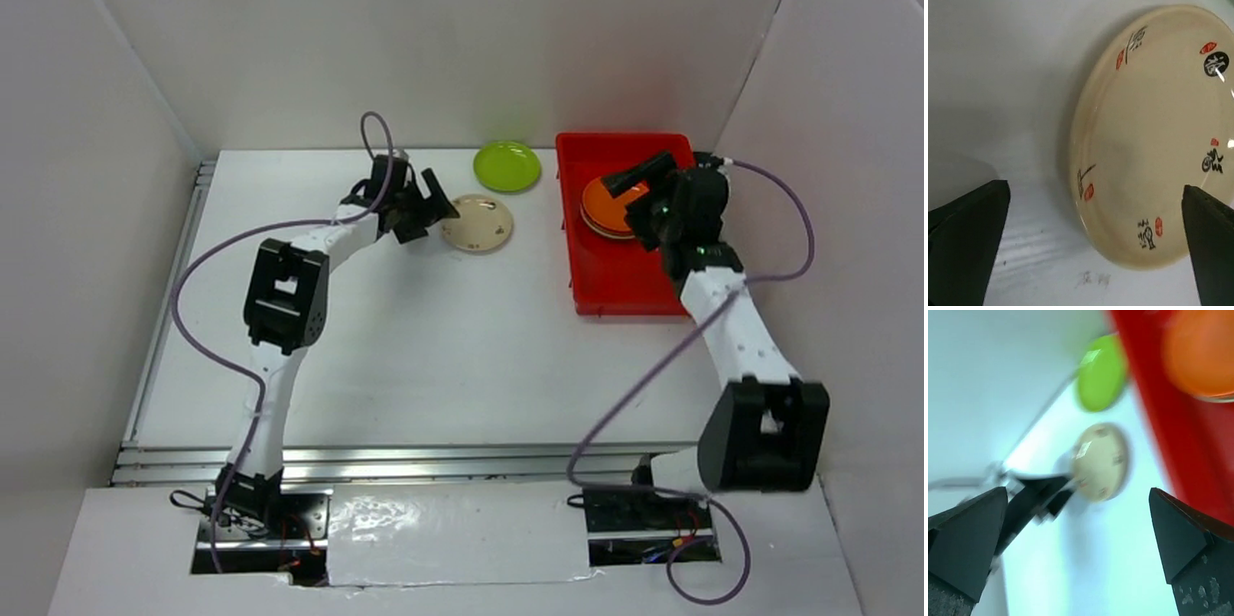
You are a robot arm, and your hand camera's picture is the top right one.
From the lens, the cream plate @ 1164,135 is about 20.8 cm away.
With the gripper as reference, the cream plate @ 1164,135 sits to the right.
